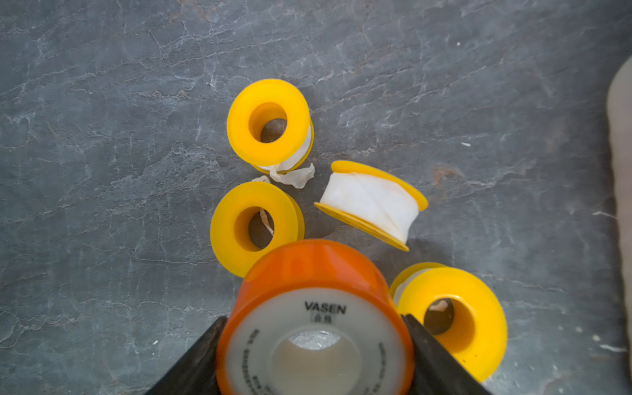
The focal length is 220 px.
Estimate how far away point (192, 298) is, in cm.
16.7
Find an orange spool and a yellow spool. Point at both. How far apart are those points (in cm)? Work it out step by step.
Orange spool: pixel (314, 288), depth: about 7.1 cm
Yellow spool: pixel (238, 254), depth: about 14.1 cm
Gap across the image: about 4.9 cm
Depth gap = 14.1 - 7.1 = 7.0 cm
Total distance = sqrt(gap across the image^2 + depth gap^2) = sqrt(4.9^2 + 7.0^2) = 8.5 cm
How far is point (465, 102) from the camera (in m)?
0.158
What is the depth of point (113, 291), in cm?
17.5
